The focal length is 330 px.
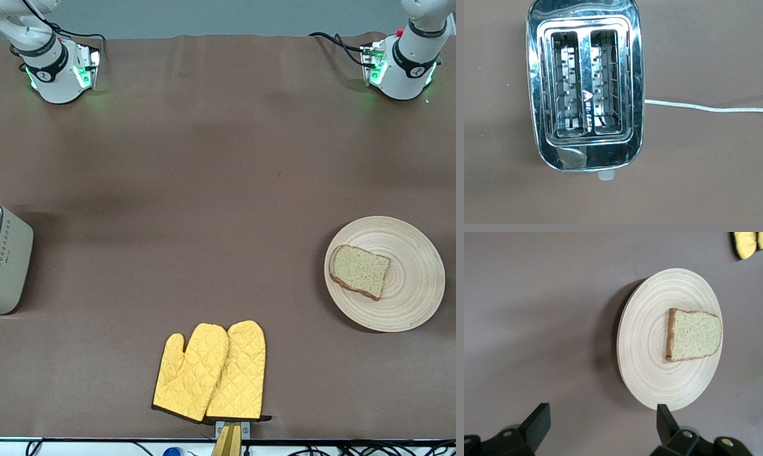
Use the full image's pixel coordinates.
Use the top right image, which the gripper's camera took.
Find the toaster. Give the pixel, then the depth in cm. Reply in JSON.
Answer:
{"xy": [585, 97], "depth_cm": 45.5}

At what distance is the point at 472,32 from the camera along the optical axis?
23.13 inches

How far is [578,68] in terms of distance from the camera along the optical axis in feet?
1.53

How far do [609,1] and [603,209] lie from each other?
410mm

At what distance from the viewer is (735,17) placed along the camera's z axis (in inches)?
25.32

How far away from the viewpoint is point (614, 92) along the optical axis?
50.9 centimetres

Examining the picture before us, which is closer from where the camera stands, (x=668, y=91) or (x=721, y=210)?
(x=668, y=91)

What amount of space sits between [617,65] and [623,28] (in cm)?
5.1

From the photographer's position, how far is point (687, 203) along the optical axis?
0.69m

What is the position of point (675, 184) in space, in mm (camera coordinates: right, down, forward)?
(123, 145, 676)

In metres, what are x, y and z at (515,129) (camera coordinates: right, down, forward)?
(-0.189, 0.033, 0.622)

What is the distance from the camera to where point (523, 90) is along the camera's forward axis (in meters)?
0.61

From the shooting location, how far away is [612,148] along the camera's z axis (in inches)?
18.35

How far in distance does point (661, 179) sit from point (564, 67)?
0.31 meters

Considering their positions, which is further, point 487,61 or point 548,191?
point 548,191

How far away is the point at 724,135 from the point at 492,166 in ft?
1.50

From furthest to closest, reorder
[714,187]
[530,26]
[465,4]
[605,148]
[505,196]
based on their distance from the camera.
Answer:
[714,187]
[505,196]
[465,4]
[605,148]
[530,26]

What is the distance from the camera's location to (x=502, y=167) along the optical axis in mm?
629
